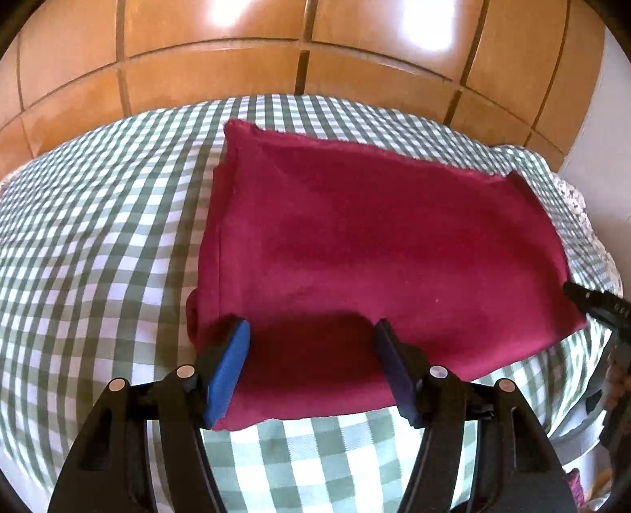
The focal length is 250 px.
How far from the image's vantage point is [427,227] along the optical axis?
181 mm

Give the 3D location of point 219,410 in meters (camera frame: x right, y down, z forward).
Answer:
(-0.032, 0.051, 0.068)

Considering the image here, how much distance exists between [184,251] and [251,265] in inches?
3.36

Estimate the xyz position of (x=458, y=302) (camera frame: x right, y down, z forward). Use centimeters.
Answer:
(9.2, 2.9, 14.1)

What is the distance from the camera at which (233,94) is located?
0.426 m

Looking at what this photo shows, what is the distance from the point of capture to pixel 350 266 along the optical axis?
0.147 m

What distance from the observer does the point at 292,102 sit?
0.433 m

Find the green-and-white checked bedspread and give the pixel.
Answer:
[91, 242]

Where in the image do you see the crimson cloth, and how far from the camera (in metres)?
(378, 251), 0.158 metres

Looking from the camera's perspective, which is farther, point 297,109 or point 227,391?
point 297,109

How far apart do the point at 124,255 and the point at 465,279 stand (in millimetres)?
266

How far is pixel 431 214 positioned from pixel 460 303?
0.272 feet

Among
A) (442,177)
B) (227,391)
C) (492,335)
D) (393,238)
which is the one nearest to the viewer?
(227,391)

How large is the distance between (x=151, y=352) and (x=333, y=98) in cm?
55.5

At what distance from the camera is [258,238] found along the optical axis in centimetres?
14.5

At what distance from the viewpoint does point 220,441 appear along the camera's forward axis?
0.102m

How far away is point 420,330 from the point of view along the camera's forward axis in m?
0.129

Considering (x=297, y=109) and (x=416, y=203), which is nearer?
(x=416, y=203)

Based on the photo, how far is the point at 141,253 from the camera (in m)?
0.172
